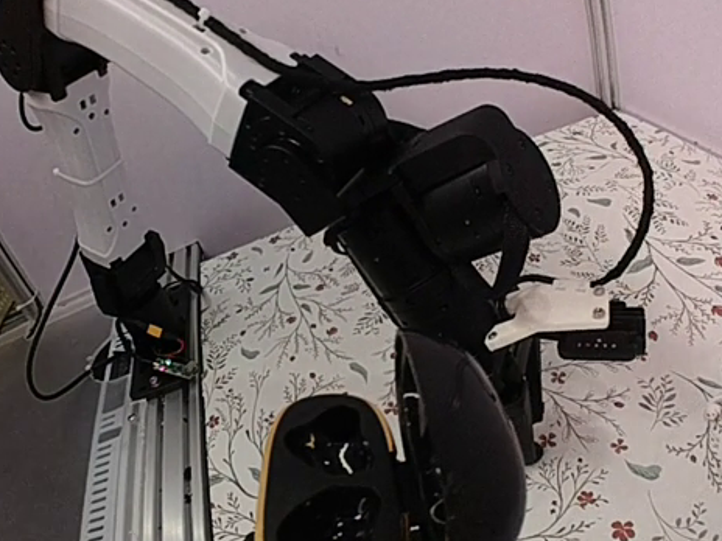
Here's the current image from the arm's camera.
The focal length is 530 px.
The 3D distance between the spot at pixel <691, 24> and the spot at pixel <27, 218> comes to 990 millimetres.
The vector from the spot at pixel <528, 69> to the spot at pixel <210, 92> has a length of 665 millimetres.
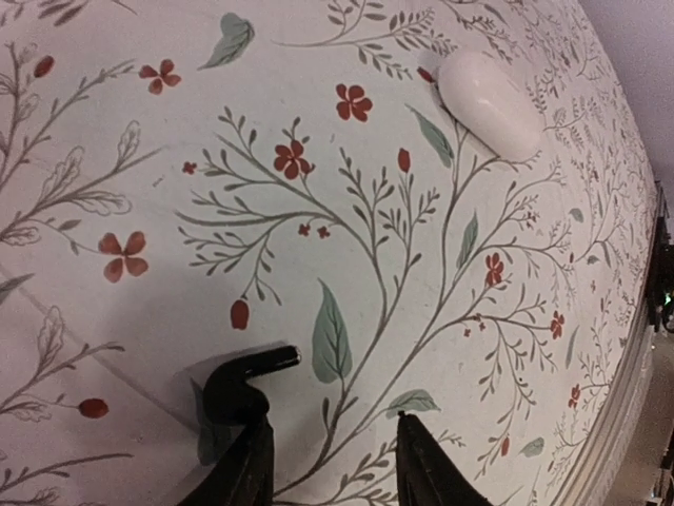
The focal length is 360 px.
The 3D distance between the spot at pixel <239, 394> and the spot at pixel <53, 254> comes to 64 millimetres.
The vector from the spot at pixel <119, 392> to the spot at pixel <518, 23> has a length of 322 millimetres.
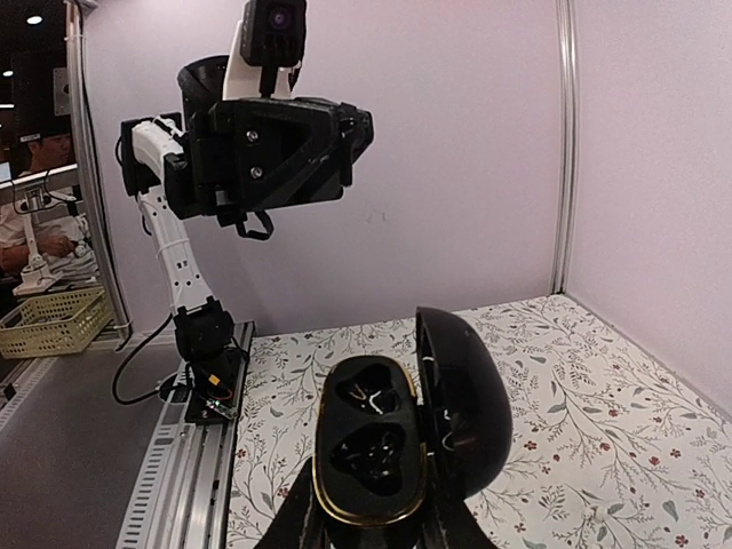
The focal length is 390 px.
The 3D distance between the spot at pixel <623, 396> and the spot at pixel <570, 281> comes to 416 millimetres.
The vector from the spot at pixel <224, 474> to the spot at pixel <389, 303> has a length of 520 millimetres.
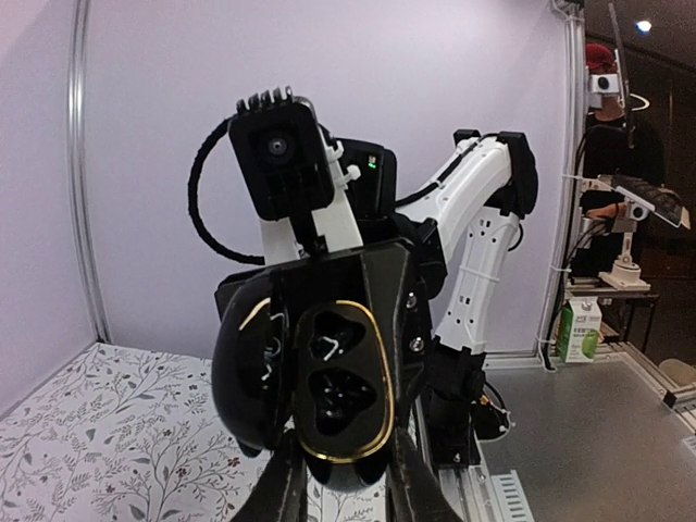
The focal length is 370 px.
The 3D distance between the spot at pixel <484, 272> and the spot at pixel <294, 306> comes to 355 millimetres.
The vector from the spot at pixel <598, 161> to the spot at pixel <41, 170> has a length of 1107 millimetres.
